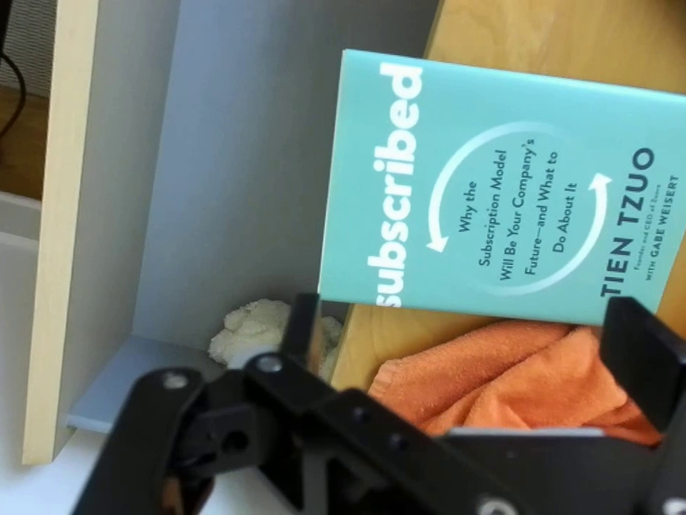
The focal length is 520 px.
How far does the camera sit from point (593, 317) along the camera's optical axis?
0.360 metres

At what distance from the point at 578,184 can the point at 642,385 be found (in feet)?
0.712

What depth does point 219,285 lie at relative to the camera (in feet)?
2.057

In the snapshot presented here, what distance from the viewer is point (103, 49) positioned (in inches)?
15.07

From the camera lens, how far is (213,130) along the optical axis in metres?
0.566

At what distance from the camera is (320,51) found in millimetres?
540

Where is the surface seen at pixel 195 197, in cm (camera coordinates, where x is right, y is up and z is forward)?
(-16.4, 6.7, 59.1)

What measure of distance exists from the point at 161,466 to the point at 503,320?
33.5 cm

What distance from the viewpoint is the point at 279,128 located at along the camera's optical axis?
56.6 cm

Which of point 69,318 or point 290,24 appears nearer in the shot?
point 69,318

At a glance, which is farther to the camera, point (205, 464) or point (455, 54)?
point (455, 54)

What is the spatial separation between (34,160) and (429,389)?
1.089 m

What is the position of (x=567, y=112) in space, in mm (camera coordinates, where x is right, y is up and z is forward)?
(134, 86, 308)

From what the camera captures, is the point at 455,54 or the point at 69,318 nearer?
the point at 455,54

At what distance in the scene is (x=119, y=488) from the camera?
8.2 centimetres

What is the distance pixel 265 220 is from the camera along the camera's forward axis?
60.2cm

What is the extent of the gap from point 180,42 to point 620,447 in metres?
0.550

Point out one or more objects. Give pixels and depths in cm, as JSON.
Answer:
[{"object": "whole book", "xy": [517, 193], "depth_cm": 32.6}]
